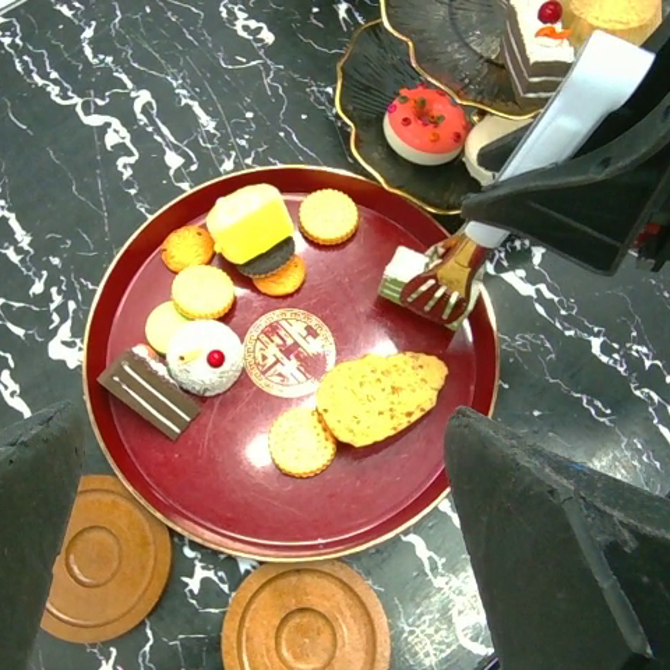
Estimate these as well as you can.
Q1. Which is horizontally closer to the left edge of the image, the pink doughnut or the biscuit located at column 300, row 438?
A1. The biscuit

Q2. Which way in the image should the biscuit be dragged so it ends up nearer the pink doughnut, right or left?
A2. Right

Q3. If the camera had to face away from the red tray located at column 210, row 485, which way would it rotate, right or left?
A3. Right

